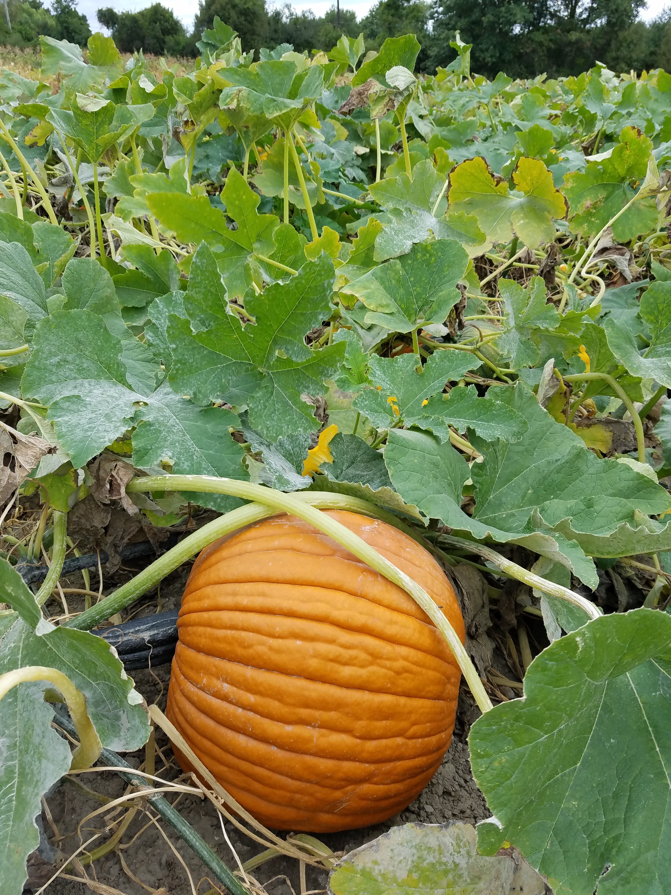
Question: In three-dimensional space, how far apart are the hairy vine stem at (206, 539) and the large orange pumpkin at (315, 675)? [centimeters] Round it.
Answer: 19

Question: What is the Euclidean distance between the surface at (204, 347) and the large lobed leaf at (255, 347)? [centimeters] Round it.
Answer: 6

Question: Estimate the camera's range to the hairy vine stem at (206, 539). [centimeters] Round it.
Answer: 95

